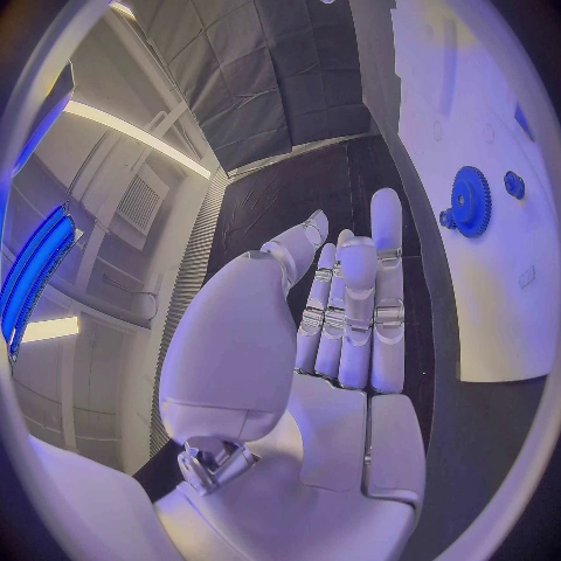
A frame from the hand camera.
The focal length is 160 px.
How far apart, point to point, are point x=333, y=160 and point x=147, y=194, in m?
1.923 m
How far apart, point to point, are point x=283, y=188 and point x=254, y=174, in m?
0.405 m
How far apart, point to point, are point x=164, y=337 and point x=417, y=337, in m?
1.578 m
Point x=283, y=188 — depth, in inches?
40.0 in
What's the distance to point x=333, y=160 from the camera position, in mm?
910 mm
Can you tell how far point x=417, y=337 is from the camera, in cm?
49.0 cm
